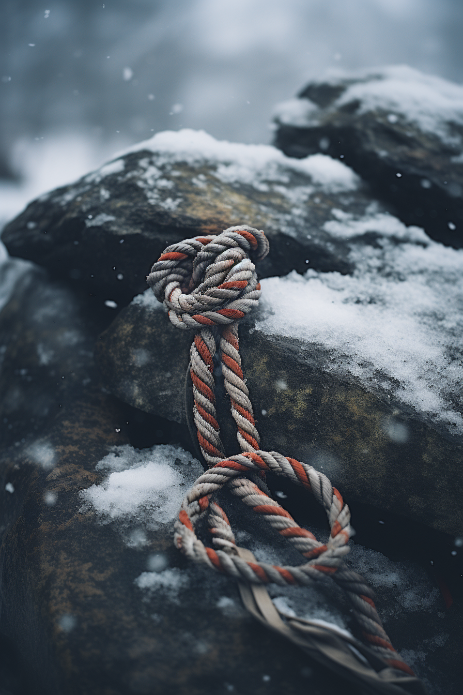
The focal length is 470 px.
> Verify: width of the rope knot at [210, 276] > 20 cm? Return JSON.
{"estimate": false}
> Camera-to-knotted rope at [216, 313] range, in cm? Return JSON.
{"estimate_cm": 37.1}
